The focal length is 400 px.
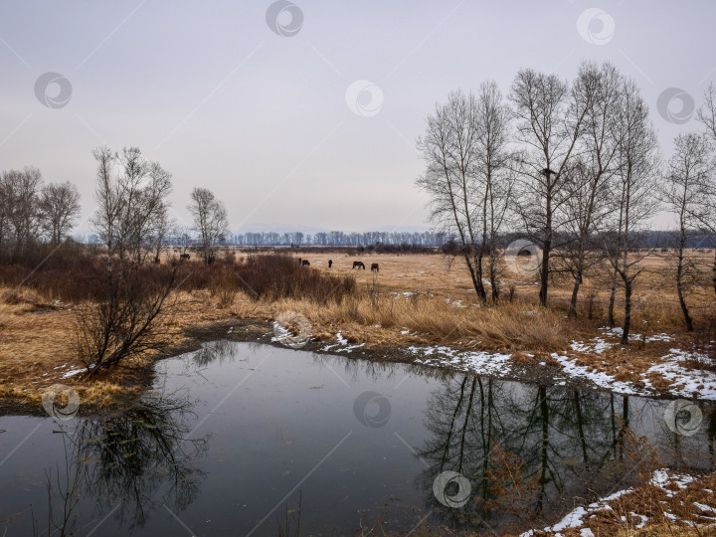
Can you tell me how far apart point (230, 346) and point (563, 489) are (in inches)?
397

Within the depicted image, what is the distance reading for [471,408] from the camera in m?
8.26

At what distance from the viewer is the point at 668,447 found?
638 cm

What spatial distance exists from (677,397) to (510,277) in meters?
28.9

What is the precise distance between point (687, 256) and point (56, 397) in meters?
17.3

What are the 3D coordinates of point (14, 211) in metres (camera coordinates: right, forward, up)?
(-35.66, 40.18, 5.92)

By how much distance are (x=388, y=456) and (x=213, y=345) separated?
8.30 metres

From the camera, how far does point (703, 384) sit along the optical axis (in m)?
8.74

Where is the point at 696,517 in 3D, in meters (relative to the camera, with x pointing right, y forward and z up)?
(3.44, 4.10, -2.53)

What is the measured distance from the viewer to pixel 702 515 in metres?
4.17

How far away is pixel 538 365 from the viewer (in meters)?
10.6

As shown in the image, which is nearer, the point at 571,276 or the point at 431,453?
the point at 431,453

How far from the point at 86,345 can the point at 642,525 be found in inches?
423

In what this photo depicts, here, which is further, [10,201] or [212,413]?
[10,201]

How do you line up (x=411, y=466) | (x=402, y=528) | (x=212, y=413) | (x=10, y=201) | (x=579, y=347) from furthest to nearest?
1. (x=10, y=201)
2. (x=579, y=347)
3. (x=212, y=413)
4. (x=411, y=466)
5. (x=402, y=528)

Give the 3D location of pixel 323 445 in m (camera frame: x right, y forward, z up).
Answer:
(-0.57, 6.46, -2.89)

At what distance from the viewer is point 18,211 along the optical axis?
4056cm

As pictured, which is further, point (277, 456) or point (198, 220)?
point (198, 220)

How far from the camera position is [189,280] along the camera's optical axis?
75.2ft

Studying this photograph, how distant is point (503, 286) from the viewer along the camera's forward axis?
23.2m

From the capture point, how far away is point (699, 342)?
1075 centimetres

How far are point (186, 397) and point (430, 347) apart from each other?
23.8ft

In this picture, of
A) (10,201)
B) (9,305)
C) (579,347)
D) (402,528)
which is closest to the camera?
(402,528)
